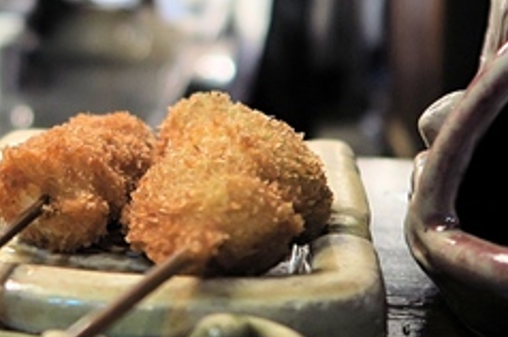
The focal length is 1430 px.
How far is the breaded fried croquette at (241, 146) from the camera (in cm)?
41.1
